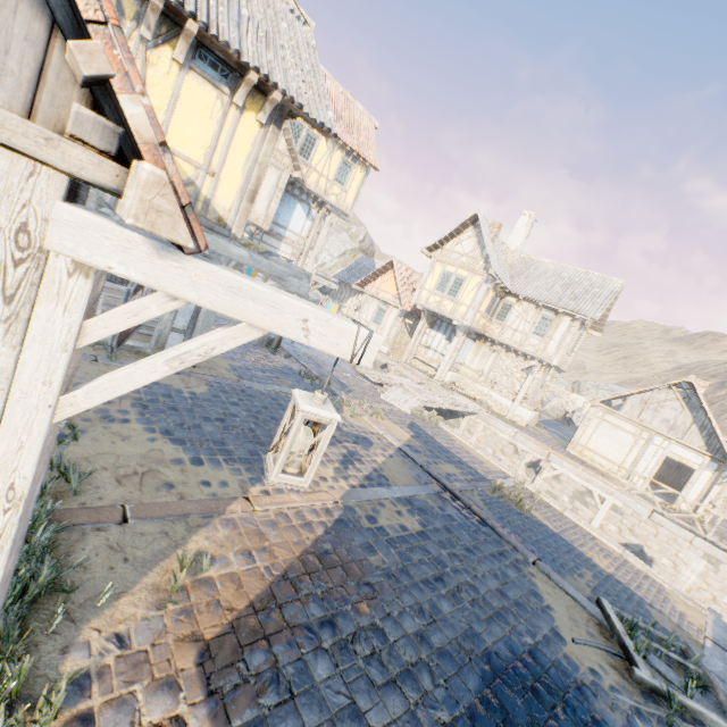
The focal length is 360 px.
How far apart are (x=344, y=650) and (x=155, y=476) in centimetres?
293

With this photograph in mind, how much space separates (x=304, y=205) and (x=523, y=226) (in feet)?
46.4

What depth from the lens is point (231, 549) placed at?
3.95m

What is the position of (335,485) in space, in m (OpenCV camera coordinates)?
(-0.47, 2.06, 6.12)

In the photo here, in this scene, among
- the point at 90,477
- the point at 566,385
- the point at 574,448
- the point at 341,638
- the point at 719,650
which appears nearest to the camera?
the point at 341,638

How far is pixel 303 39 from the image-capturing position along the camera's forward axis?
8805 mm

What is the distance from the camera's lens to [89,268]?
59.1 inches

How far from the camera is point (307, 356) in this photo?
14.4 m

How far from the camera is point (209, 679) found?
273cm

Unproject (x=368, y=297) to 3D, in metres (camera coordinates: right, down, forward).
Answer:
(0.39, -5.06, 27.69)

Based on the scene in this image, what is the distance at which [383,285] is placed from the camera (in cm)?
2677

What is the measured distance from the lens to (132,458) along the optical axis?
4609mm

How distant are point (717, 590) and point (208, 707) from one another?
63.7 ft

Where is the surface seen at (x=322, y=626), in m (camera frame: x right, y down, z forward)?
(-0.41, 2.57, 3.55)

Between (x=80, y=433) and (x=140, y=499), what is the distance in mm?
1260

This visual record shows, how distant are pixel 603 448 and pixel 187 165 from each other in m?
22.0

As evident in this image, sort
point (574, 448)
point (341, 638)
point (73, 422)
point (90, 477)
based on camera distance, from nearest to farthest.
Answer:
1. point (341, 638)
2. point (90, 477)
3. point (73, 422)
4. point (574, 448)

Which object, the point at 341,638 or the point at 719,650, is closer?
the point at 341,638

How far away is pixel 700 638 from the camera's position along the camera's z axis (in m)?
6.69

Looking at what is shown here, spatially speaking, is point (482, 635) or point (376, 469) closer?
point (482, 635)

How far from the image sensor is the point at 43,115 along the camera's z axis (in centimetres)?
130

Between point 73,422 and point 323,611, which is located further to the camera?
point 73,422

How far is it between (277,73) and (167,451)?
716cm
